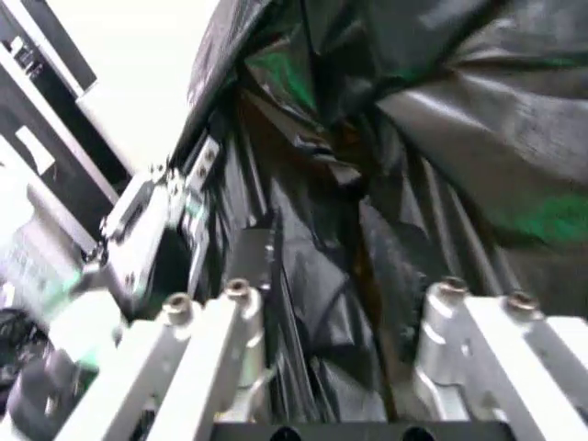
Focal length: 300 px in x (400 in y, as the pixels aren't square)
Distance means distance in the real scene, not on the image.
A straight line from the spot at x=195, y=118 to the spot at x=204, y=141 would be 14 mm long.
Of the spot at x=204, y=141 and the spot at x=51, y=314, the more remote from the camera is the spot at x=204, y=141.
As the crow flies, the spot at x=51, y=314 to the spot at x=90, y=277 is 23 mm.
